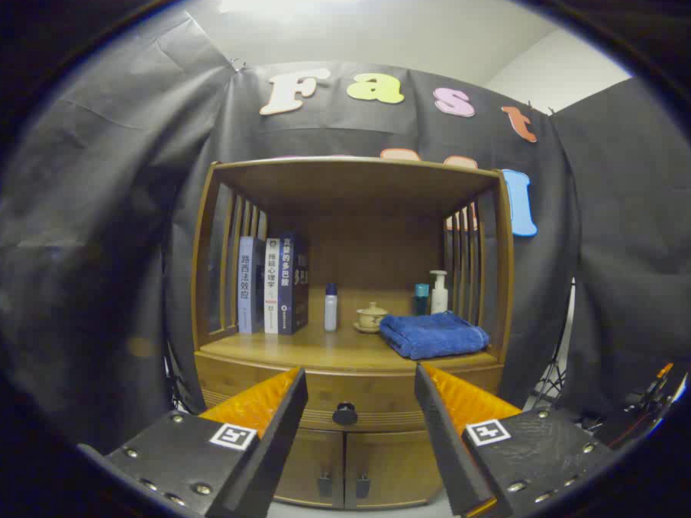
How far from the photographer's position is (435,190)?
49.6cm

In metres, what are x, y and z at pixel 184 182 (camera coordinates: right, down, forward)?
(-0.537, -0.299, 0.669)

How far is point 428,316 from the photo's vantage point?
19.58 inches

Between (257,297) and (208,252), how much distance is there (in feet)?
0.645

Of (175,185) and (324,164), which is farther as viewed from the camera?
(175,185)

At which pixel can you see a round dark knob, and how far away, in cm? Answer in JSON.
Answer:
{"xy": [346, 413], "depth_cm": 29.2}

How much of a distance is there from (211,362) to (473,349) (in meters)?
0.457

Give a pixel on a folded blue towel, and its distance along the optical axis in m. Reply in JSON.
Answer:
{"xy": [433, 333], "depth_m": 0.386}

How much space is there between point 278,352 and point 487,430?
0.407 metres

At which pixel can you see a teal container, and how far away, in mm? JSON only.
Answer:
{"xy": [421, 298], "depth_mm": 629}

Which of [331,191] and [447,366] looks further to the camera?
[331,191]

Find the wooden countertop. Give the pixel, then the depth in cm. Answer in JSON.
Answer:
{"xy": [296, 349], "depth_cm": 42.6}

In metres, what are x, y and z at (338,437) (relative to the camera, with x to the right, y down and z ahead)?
(-0.018, 0.337, 0.312)

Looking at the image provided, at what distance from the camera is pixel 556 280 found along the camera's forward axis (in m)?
0.730

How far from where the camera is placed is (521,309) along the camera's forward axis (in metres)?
0.729

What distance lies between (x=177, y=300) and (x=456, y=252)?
32.95 inches

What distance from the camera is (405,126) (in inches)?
29.65

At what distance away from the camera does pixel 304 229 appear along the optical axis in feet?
2.396

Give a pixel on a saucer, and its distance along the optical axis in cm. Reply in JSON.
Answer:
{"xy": [363, 329], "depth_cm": 57.9}

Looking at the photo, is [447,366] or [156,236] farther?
[156,236]

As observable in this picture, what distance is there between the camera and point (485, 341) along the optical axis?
38.2 cm

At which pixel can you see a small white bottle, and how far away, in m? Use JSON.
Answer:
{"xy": [330, 305], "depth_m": 0.606}

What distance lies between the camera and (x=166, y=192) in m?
0.619
